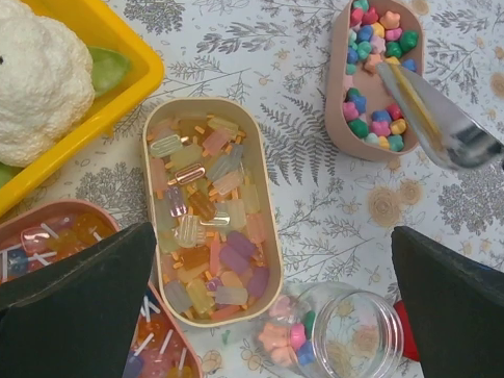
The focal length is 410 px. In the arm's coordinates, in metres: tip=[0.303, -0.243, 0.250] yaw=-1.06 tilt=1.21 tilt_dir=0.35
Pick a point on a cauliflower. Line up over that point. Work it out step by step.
Cauliflower: pixel (21, 67)
Spot straight below the gripper: (175, 277)
Offset right in the image ≈ -0.121 m
Offset up in the image ≈ 0.123 m
Image right, in the arm's axes = (cos(yaw), sin(yaw)) = (cos(-1.06), sin(-1.06)) = (0.489, -0.872)
Image up, in the arm's axes = (-sin(yaw), cos(yaw)) = (0.872, 0.489)
Move = offset right · image right + offset up · image up = -0.121 · (0.489, -0.872) + 0.123 · (0.872, 0.489) = (0.048, 0.166) m
Goal = tip + move = (0.303, -0.243) + (0.048, 0.166) = (0.351, -0.077) m
Length of the move = √(0.048² + 0.166²) = 0.173 m
Lined up before the move (within 0.02 m)? 0.173 ≥ 0.02, so no
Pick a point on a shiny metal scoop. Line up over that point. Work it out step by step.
Shiny metal scoop: pixel (455, 143)
Spot straight below the gripper: (175, 277)
Offset right in the image ≈ 0.141 m
Offset up in the image ≈ 0.076 m
Image right, in the arm's axes = (cos(yaw), sin(yaw)) = (cos(-1.06), sin(-1.06)) = (0.489, -0.872)
Image up, in the arm's axes = (-sin(yaw), cos(yaw)) = (0.872, 0.489)
Move = offset right · image right + offset up · image up = 0.141 · (0.489, -0.872) + 0.076 · (0.872, 0.489) = (0.135, -0.086) m
Goal = tip + move = (0.303, -0.243) + (0.135, -0.086) = (0.438, -0.329) m
Length of the move = √(0.135² + (-0.086)²) = 0.160 m
Lined up before the move (within 0.02 m)? 0.160 ≥ 0.02, so no
